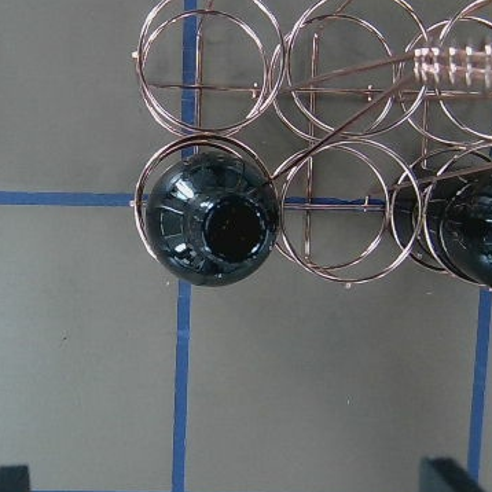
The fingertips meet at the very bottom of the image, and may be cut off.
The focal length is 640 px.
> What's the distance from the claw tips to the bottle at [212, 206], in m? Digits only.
0.105
